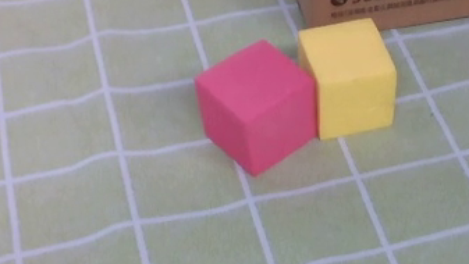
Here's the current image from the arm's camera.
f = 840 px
Grasp planning: width of the yellow block?
[1] 26.8 cm [2] 3.5 cm [3] 6.9 cm [4] 13.6 cm

[2] 3.5 cm

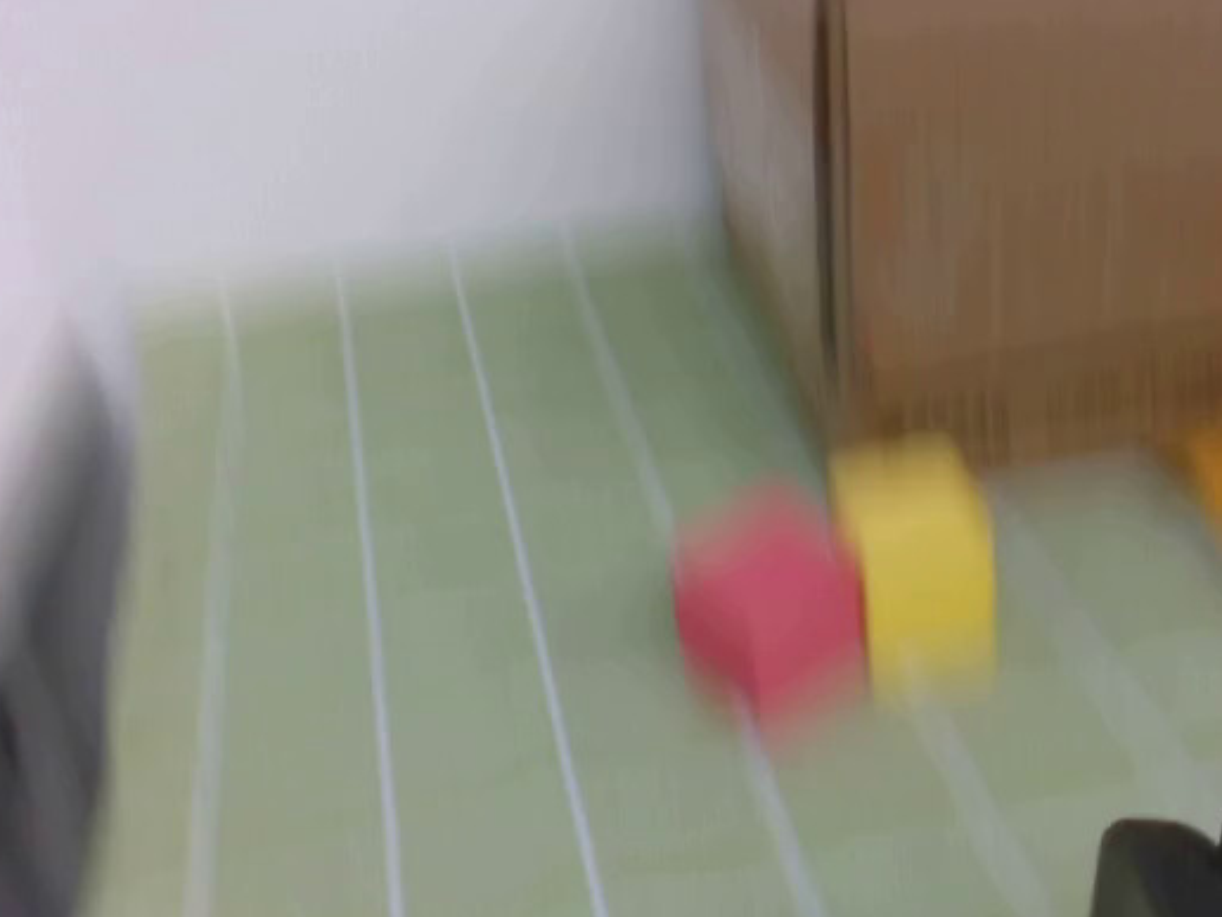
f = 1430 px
Grasp planning: width of the yellow cube at (908, 501)?
[1] 6.1 cm [2] 3.6 cm

[2] 3.6 cm

